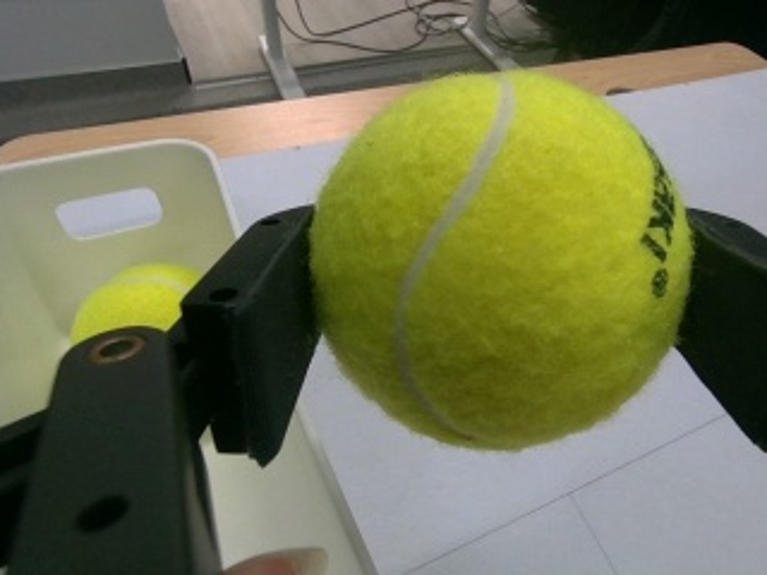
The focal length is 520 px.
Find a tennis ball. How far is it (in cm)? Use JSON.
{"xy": [499, 238], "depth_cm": 7.7}
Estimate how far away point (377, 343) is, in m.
0.087
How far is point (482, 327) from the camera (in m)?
0.079
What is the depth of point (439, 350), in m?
0.082
